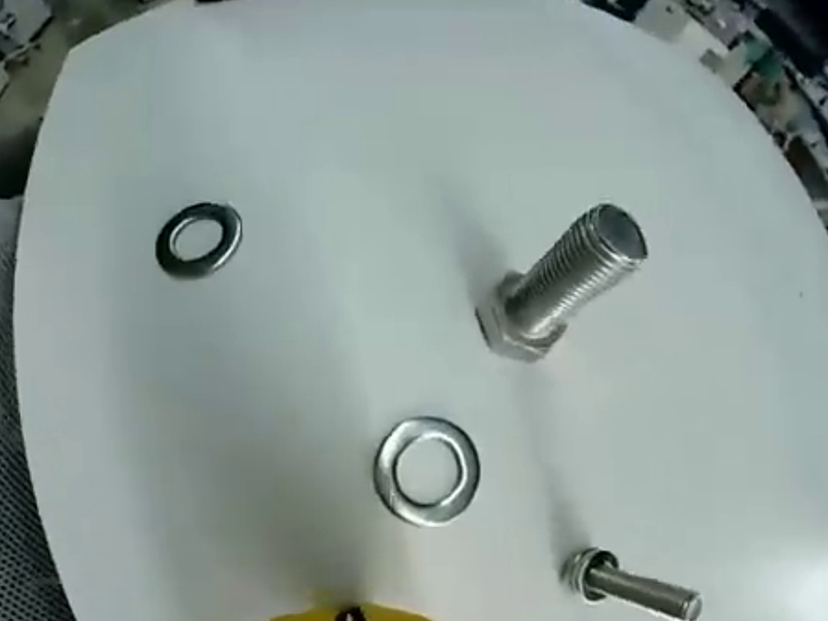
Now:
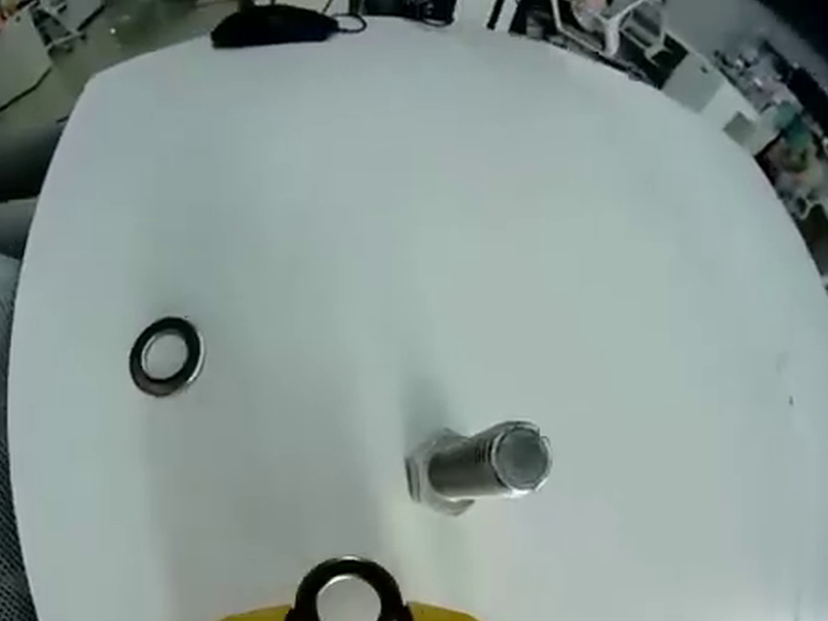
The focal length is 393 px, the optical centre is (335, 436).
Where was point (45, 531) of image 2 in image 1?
[62, 458]
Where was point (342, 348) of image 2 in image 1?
[389, 210]
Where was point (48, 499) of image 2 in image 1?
[65, 419]
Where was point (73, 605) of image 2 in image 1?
[100, 542]
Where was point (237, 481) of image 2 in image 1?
[295, 347]
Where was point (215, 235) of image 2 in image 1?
[235, 134]
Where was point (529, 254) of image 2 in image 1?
[543, 138]
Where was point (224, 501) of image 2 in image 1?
[282, 371]
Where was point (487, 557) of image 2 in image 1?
[574, 408]
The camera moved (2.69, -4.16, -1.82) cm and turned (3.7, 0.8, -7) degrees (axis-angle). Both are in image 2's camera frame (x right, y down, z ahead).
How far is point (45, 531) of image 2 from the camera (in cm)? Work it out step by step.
Same point in image 1: (62, 458)
Lens distortion: too large to triangulate
Depth by eye ≈ 14.5 cm
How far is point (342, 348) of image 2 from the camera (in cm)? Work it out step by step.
Same point in image 1: (389, 210)
Lens distortion: too large to triangulate
Depth by eye ≈ 16.2 cm
